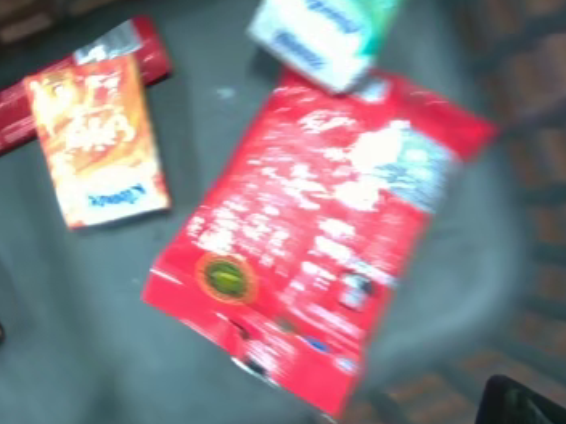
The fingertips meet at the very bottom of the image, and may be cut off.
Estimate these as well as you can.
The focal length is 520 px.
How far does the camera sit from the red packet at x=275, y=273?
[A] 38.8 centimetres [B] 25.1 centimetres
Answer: B
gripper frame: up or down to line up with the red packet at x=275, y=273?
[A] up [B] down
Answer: B
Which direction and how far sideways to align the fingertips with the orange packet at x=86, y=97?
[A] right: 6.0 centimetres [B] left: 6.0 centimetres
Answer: B
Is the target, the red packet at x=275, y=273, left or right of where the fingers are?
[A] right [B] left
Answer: A
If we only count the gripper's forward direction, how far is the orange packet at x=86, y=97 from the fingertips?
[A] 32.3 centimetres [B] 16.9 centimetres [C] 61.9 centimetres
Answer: B
